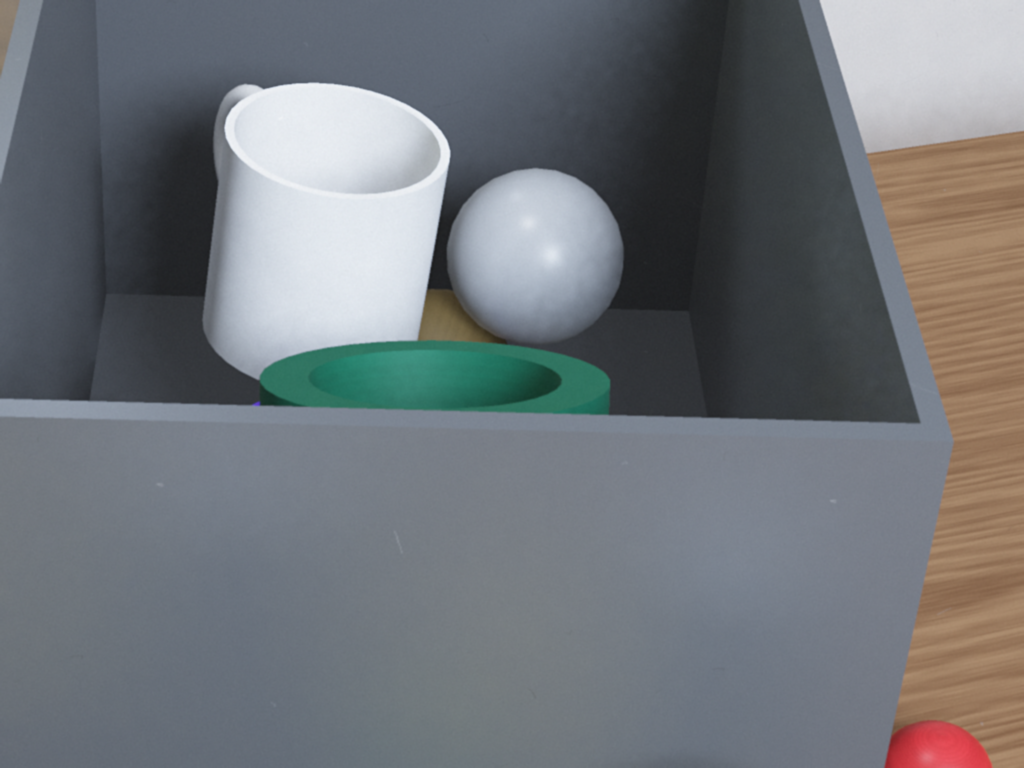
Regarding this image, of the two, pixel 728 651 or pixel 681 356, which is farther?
pixel 681 356

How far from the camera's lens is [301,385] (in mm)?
735

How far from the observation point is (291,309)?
87.1cm

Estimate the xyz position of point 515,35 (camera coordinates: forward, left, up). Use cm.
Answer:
(98.1, -0.1, 13.7)

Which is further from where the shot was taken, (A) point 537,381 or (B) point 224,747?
(A) point 537,381

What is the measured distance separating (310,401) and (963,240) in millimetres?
494

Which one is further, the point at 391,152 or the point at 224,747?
the point at 391,152

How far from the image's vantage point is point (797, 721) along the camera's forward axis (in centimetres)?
69.1

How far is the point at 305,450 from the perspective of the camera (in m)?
0.63

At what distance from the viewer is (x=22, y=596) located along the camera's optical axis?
2.141ft

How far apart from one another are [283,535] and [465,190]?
39.8cm

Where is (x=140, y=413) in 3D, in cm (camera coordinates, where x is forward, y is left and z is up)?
(62.2, 9.3, -0.7)

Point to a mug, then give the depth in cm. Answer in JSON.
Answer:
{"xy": [315, 240], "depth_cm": 85.3}

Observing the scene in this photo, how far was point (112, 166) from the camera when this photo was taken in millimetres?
1008

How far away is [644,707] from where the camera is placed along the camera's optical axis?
0.69 meters

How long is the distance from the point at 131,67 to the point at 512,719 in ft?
1.30

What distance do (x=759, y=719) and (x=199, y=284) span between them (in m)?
0.43

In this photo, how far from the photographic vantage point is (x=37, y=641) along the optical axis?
26.06 inches
